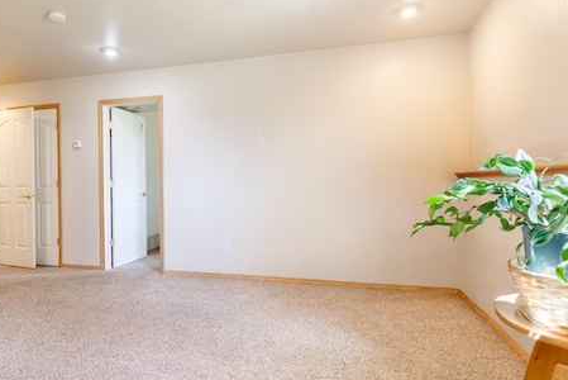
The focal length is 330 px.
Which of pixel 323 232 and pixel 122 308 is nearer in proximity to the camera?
pixel 122 308

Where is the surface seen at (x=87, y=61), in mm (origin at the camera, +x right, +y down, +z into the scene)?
(-2078, -1356, 3234)

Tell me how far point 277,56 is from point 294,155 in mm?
1034

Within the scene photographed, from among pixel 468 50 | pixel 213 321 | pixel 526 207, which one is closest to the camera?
pixel 526 207

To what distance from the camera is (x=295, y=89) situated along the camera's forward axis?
3.40 m

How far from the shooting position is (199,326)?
2319 mm

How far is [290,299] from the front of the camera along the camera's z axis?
2936 millimetres

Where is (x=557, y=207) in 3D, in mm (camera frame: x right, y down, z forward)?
(559, 34, 770)

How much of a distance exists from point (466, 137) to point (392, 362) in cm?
218

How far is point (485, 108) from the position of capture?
282cm

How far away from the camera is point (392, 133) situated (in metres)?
3.29

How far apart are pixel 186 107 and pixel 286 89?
112 cm

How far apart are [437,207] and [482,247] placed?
2.15 m

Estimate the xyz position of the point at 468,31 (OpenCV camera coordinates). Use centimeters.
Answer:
(159, -140, 312)

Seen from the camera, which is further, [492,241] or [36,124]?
[36,124]

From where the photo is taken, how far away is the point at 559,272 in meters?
0.72

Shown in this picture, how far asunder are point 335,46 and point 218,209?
204 centimetres

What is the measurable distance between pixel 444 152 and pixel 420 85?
2.15 feet

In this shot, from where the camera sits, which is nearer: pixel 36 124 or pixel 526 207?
pixel 526 207

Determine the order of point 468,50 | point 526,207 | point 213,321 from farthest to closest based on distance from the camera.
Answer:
point 468,50
point 213,321
point 526,207

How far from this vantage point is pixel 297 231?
3.44 meters

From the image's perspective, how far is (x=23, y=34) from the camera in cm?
256

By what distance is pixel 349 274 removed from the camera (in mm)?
3375
